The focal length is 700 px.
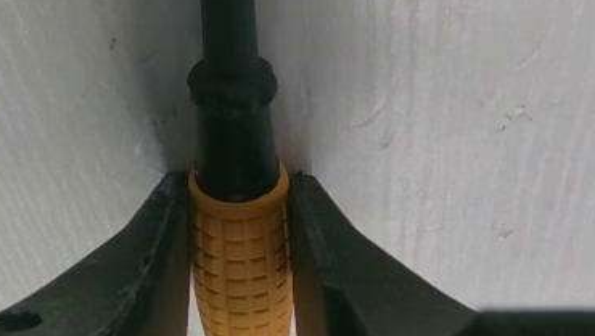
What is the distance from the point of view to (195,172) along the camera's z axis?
5.25 inches

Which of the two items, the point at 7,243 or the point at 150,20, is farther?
the point at 7,243

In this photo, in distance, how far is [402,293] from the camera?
3.33 inches

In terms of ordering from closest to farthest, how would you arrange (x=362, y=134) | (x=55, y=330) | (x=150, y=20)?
(x=55, y=330), (x=150, y=20), (x=362, y=134)

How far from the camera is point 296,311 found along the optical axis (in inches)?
5.70

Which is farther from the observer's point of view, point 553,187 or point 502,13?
point 553,187

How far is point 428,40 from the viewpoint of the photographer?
0.419 ft

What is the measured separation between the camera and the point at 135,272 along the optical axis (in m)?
0.091

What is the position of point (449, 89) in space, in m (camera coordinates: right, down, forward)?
(0.029, -0.015, 0.136)

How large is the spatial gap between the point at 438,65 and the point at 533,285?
0.076 meters

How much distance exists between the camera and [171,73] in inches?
5.11

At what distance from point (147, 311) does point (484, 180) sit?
94 millimetres

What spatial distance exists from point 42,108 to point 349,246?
0.071 m

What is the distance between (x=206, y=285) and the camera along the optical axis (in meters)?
0.146

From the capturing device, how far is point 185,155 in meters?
0.145

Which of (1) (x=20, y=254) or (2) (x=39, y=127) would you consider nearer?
(2) (x=39, y=127)

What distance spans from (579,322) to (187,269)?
0.100m

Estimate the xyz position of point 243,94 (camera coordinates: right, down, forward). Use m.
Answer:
(-0.009, -0.013, 0.120)

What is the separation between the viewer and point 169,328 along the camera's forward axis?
10.4cm

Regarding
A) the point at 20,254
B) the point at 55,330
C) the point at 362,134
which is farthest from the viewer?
the point at 20,254

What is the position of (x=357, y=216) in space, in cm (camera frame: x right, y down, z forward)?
(1.3, 1.1, 16.0)

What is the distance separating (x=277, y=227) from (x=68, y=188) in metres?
0.048
